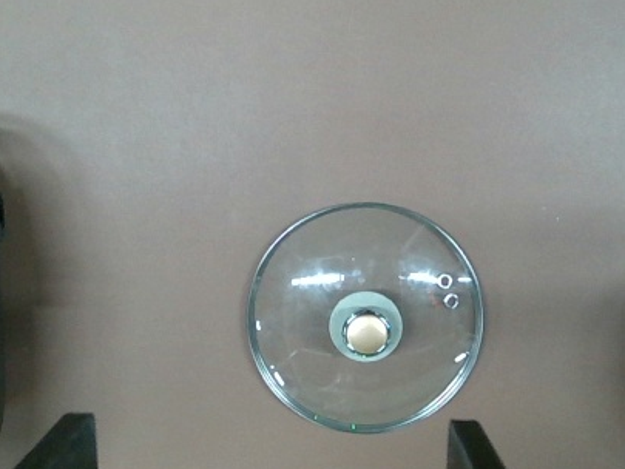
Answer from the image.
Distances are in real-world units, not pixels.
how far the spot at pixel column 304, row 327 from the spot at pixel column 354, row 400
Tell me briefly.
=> Looks like 0.093m.
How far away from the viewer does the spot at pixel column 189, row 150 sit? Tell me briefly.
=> Looks like 0.608m.
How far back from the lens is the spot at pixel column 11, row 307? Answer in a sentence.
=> It's 0.634m away.
